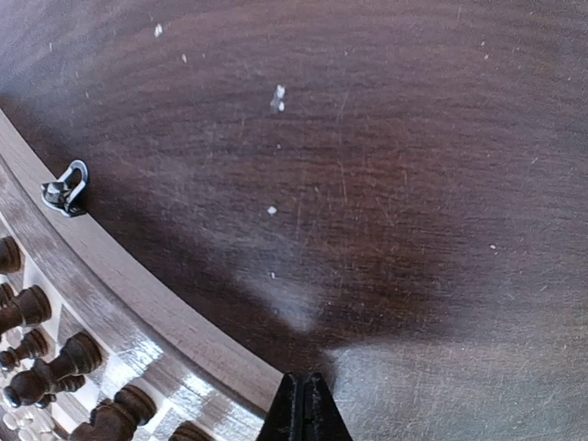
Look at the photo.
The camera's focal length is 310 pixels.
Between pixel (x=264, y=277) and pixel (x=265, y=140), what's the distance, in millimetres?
46 mm

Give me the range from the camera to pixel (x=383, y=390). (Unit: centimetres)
10.2 cm

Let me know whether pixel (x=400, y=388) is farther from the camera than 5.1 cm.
Yes

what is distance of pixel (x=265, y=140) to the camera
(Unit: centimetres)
9.6 cm

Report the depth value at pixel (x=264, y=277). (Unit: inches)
4.1 in

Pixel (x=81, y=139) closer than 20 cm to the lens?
Yes

